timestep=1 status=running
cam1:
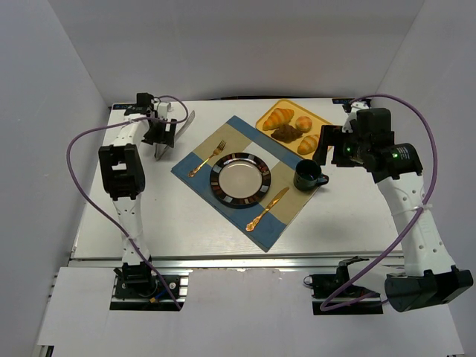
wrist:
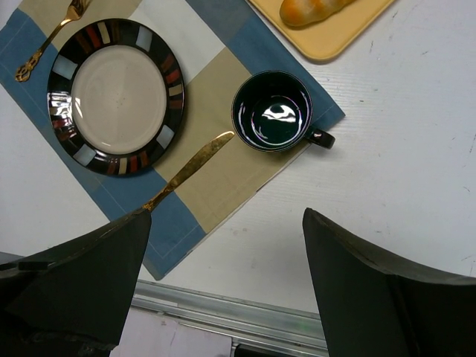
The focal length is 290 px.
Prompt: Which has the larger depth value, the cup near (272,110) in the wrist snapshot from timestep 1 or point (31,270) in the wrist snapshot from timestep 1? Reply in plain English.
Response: Ranking the cup near (272,110) in the wrist snapshot from timestep 1 and point (31,270) in the wrist snapshot from timestep 1 by depth, the farther comes out as the cup near (272,110) in the wrist snapshot from timestep 1.

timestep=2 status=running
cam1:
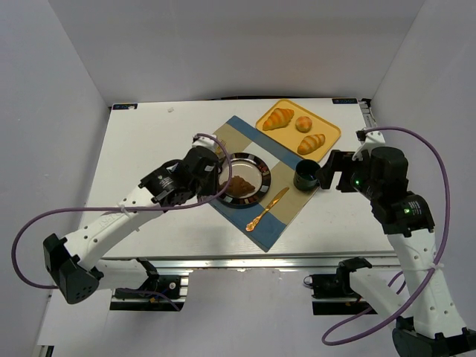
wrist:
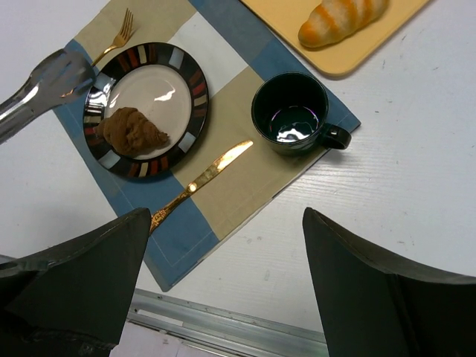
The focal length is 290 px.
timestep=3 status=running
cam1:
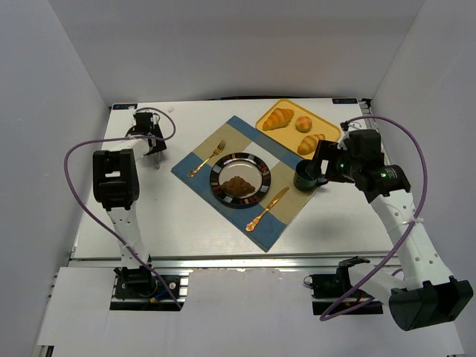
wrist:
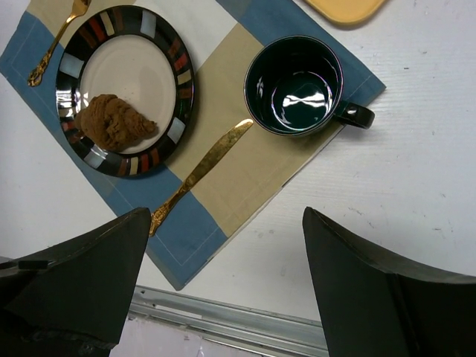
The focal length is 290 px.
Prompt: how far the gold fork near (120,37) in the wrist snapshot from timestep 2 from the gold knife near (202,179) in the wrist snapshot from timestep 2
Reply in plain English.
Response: The distance of the gold fork near (120,37) in the wrist snapshot from timestep 2 from the gold knife near (202,179) in the wrist snapshot from timestep 2 is about 30.7 cm.

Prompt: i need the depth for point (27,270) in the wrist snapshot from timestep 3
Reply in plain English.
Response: Point (27,270) in the wrist snapshot from timestep 3 is at a depth of 6.9 cm.

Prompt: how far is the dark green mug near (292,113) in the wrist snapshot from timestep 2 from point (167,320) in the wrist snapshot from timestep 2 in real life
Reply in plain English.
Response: The distance of point (167,320) in the wrist snapshot from timestep 2 from the dark green mug near (292,113) in the wrist snapshot from timestep 2 is about 35.5 cm.

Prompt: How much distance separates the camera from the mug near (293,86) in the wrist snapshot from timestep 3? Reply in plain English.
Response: The camera sees the mug near (293,86) in the wrist snapshot from timestep 3 at a depth of 33.1 cm.

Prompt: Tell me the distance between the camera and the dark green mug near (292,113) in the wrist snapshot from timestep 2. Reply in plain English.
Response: The camera depth at the dark green mug near (292,113) in the wrist snapshot from timestep 2 is 41.1 cm.

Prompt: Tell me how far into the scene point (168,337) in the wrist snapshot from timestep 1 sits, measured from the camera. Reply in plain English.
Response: The range from the camera to point (168,337) in the wrist snapshot from timestep 1 is 45.8 cm.

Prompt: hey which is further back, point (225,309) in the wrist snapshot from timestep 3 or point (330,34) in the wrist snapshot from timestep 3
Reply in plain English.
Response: Of point (225,309) in the wrist snapshot from timestep 3 and point (330,34) in the wrist snapshot from timestep 3, the more remote from the camera is point (225,309) in the wrist snapshot from timestep 3.

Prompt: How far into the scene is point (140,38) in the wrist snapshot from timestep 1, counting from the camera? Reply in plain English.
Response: Relative to the camera, point (140,38) in the wrist snapshot from timestep 1 sits at a depth of 40.8 cm.

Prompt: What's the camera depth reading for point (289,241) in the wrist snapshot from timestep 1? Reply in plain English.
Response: The estimated depth of point (289,241) in the wrist snapshot from timestep 1 from the camera is 41.3 cm.

